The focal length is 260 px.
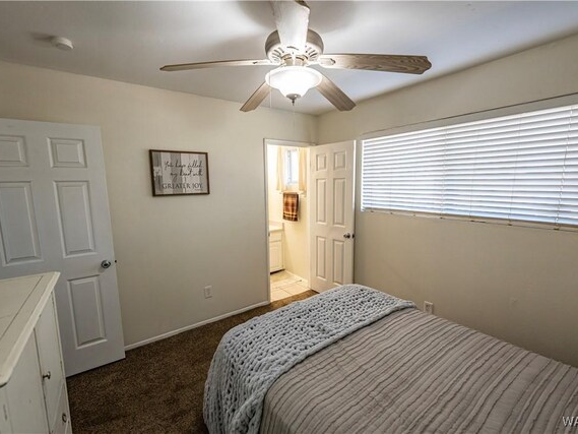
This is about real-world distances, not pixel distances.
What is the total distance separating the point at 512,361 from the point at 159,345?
2.71 meters

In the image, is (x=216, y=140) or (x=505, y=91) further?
(x=216, y=140)

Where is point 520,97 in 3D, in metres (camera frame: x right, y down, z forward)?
(1.66, -0.86, 1.85)

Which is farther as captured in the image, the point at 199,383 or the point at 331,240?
the point at 331,240

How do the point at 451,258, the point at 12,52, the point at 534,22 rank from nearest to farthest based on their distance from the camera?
the point at 534,22
the point at 12,52
the point at 451,258

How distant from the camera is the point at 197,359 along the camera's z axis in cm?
232

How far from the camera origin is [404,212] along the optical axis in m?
2.66

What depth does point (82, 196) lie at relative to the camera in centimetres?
208

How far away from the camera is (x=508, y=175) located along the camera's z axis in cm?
195

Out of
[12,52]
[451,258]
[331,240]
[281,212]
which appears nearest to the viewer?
[12,52]

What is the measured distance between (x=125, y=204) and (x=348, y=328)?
212cm

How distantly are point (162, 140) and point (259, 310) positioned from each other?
2147mm

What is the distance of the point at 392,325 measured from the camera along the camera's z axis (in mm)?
1555

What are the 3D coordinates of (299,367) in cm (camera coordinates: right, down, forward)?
(5, 70, 122)

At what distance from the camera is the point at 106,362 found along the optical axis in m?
2.27

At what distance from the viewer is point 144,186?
96.0 inches

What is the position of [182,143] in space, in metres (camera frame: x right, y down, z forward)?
(-1.03, -0.71, 2.58)

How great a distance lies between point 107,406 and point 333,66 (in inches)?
103

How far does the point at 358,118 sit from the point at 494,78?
1.28m

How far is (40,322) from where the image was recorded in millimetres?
1100

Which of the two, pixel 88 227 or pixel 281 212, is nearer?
pixel 88 227

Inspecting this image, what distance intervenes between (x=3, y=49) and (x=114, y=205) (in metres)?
1.18

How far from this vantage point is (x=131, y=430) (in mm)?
1661
